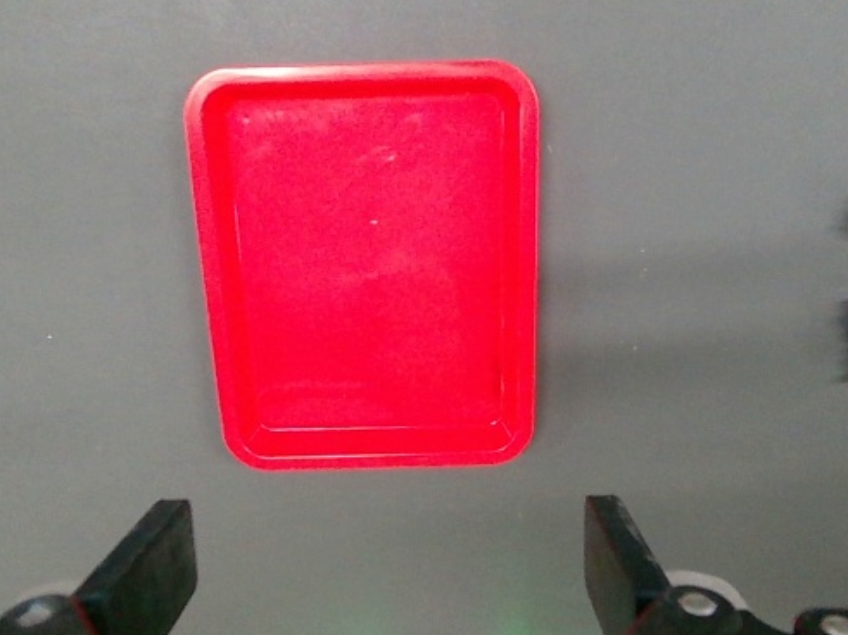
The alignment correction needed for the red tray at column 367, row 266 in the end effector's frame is 46 millimeters to the left and 46 millimeters up.
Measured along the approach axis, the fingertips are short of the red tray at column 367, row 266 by 398 millimeters.
